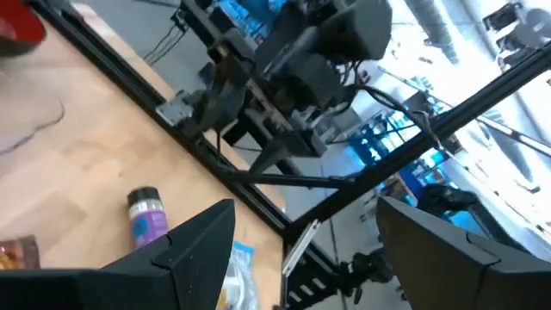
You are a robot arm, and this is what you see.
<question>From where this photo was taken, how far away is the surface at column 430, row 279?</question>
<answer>Approximately 75mm</answer>
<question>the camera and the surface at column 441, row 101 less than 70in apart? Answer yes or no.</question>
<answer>No</answer>
